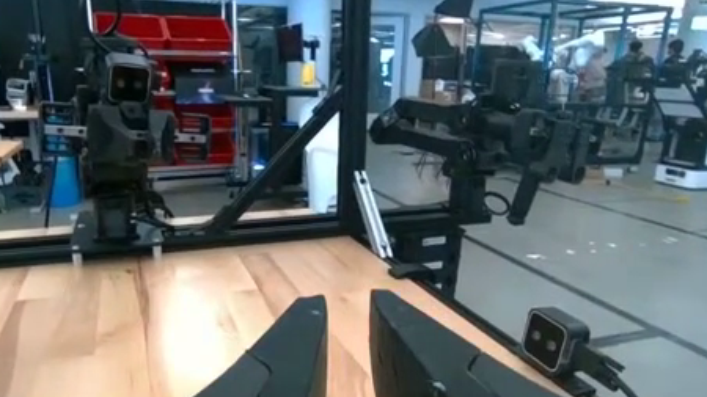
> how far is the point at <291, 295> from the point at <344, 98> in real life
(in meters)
0.326m.
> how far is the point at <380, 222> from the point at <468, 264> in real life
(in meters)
2.475m.
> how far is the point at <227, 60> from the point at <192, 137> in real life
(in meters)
4.065m.
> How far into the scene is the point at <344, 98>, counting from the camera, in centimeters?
77.7cm.
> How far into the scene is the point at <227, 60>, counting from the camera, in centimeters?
439.4cm.
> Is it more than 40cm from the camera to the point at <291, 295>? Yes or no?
Yes.
